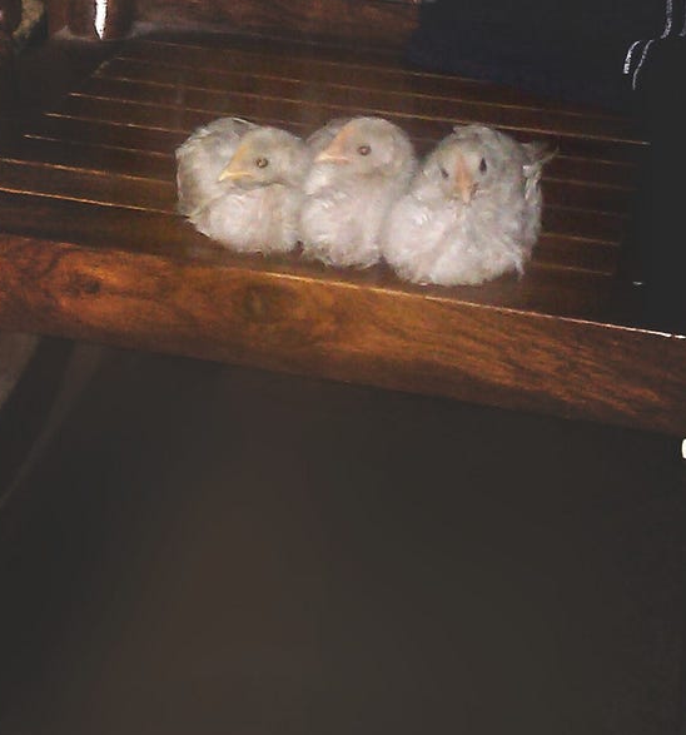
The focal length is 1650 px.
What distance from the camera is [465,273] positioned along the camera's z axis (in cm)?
102

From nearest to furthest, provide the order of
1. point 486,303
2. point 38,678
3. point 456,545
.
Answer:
point 486,303
point 38,678
point 456,545

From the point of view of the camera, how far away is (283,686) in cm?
135

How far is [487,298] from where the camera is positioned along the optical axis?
39.1 inches

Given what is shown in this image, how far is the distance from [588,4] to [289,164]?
466 mm

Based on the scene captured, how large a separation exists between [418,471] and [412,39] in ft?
1.57

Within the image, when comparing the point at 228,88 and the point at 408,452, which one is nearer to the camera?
the point at 228,88

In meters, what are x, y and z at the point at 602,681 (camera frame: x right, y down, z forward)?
(0.22, 0.26, 1.41)

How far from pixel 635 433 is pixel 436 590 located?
1.38 feet

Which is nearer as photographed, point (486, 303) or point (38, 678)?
point (486, 303)

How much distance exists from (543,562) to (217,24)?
60cm

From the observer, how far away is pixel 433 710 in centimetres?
134

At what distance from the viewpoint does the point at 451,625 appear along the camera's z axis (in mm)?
1464

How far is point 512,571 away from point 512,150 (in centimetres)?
55

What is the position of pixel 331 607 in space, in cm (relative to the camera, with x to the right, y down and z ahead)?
(-1, 21, 147)

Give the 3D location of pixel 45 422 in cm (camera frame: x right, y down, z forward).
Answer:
(-31, 6, 169)

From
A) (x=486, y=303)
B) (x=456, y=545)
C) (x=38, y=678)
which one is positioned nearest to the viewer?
(x=486, y=303)

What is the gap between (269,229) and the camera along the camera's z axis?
104cm

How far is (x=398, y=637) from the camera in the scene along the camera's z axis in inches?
56.5

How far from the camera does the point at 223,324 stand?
1004 mm

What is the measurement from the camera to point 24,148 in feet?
3.90

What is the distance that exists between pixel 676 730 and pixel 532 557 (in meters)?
0.47

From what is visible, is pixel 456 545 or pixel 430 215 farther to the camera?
pixel 456 545
